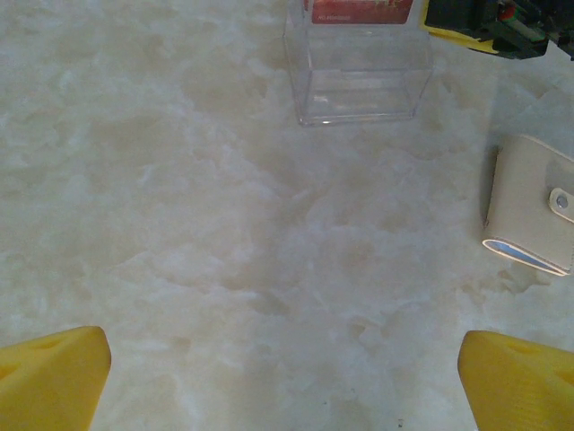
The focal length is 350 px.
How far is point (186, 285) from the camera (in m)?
0.24
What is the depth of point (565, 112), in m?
0.34
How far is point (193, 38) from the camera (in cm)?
30.8
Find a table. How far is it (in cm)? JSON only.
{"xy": [224, 224], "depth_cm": 26.2}
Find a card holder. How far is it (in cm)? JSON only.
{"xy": [529, 211], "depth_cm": 27.8}
